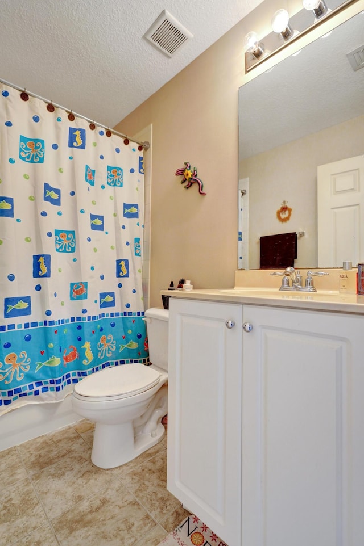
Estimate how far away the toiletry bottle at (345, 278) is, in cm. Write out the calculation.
Edge pixels: (345, 261), (346, 292)
Real span: about 12.3 cm
Span in pixels = sqrt((346 - 345)^2 + (292 - 261)^2) = 31 px
Focal length: about 240 px
Distance from the camera = focal length * real span / span in pixels = 240 * 12.3 / 31 = 95.2 cm
